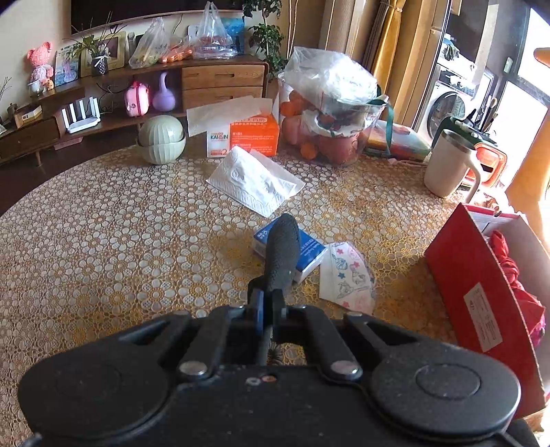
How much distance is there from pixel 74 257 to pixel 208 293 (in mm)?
192

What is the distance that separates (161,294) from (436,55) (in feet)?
5.708

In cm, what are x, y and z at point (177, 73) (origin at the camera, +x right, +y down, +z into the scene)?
(-52.3, -90.7, 117.2)

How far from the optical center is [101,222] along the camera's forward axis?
30.5cm

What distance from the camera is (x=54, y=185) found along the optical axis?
1.146ft

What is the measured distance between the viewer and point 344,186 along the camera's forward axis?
1.373ft

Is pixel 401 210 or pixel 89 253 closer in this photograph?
pixel 89 253

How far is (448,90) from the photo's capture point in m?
1.278

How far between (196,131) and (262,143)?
0.378ft

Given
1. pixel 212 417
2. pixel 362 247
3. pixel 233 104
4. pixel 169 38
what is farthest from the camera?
pixel 169 38

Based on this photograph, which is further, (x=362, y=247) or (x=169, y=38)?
(x=169, y=38)

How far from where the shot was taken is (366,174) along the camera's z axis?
45.6 cm

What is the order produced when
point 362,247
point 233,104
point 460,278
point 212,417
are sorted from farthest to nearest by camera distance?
point 233,104
point 362,247
point 460,278
point 212,417

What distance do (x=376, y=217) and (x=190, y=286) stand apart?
0.286m

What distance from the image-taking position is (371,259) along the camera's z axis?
1.027 ft

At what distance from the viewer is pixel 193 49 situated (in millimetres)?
1148

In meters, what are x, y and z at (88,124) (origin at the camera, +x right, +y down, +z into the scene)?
(-1.109, -0.667, 1.163)

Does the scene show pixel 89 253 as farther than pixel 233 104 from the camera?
No

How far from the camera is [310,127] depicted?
421 millimetres

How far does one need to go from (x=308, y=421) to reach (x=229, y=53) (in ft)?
5.289

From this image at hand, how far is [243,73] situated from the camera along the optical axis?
1.240 metres

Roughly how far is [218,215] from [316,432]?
1.033 feet

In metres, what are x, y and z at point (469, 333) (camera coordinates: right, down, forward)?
(0.232, 0.116, 0.215)
